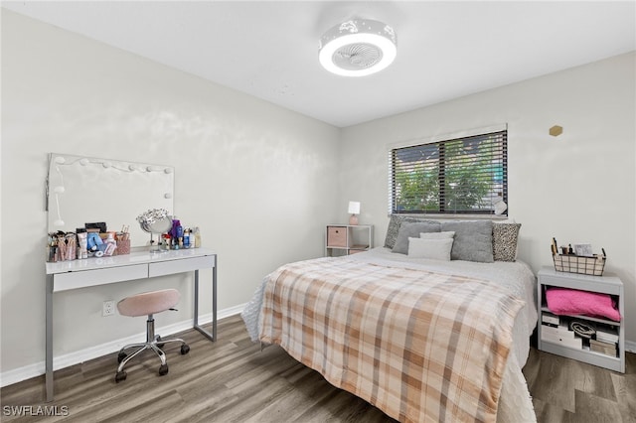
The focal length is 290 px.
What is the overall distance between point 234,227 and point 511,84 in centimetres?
337

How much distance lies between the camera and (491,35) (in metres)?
2.21

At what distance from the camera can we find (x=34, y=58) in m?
2.07

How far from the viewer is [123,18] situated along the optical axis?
2076mm

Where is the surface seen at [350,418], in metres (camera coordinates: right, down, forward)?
(0.18, 1.18, 1.63)

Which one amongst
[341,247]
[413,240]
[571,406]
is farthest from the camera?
[341,247]

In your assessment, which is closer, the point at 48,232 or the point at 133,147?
the point at 48,232

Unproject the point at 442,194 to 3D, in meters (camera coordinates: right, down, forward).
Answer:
(1.56, -0.22, 3.58)

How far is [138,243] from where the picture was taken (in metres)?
2.56

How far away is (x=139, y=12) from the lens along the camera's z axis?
6.59 feet

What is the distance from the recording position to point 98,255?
2.22m

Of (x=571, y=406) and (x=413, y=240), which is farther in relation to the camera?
(x=413, y=240)

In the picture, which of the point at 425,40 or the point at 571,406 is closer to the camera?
the point at 571,406

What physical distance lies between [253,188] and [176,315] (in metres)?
1.57

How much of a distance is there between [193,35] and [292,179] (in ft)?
6.60

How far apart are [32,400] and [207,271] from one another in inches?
58.0

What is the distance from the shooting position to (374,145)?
4.21 meters

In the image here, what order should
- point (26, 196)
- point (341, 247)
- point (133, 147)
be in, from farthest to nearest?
point (341, 247)
point (133, 147)
point (26, 196)

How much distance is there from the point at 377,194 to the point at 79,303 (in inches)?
136

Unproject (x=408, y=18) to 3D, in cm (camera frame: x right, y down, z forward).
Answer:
(64, -136, 202)

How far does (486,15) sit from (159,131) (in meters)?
2.81

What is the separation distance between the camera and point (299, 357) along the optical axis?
1.99 metres

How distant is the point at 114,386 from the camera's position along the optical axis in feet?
6.31
